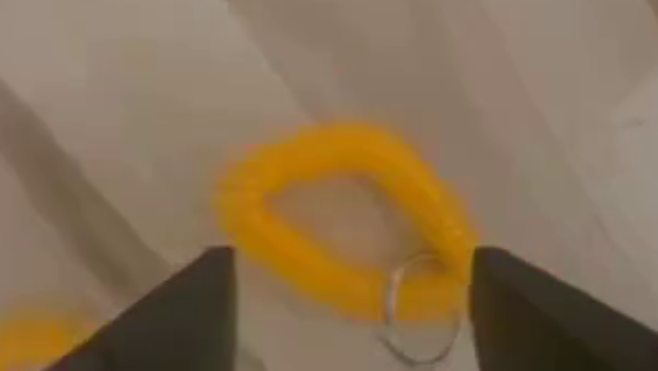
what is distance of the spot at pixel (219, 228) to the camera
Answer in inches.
5.9
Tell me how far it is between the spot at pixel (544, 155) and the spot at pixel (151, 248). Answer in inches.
3.5
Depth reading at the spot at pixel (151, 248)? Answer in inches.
5.7
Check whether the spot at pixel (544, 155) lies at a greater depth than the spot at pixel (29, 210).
Yes.
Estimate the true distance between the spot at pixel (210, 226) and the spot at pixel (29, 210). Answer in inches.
1.4
